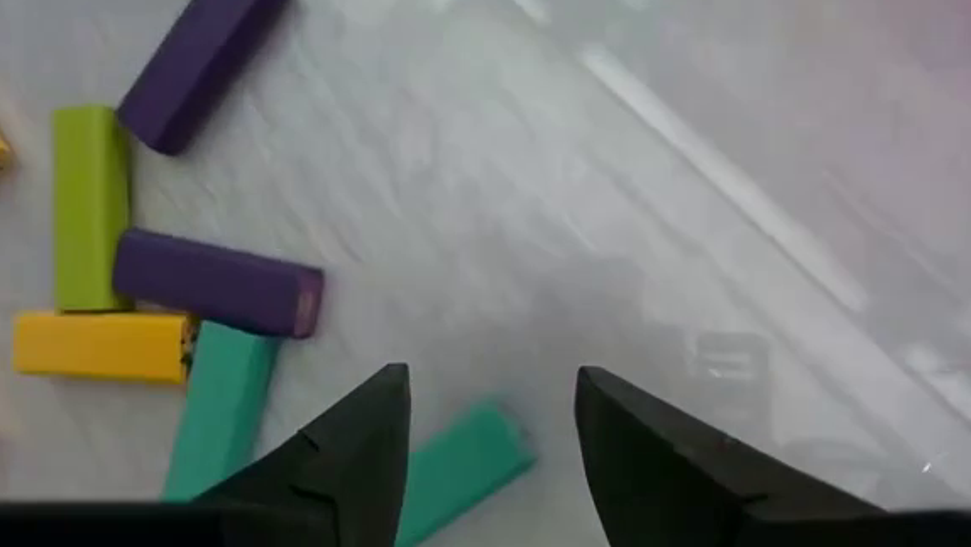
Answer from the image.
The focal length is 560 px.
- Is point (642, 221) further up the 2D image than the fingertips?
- Yes.
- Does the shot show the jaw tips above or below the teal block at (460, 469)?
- Above.
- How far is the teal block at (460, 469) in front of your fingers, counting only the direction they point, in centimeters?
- 4.5 cm.
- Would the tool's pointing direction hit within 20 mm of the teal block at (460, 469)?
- No
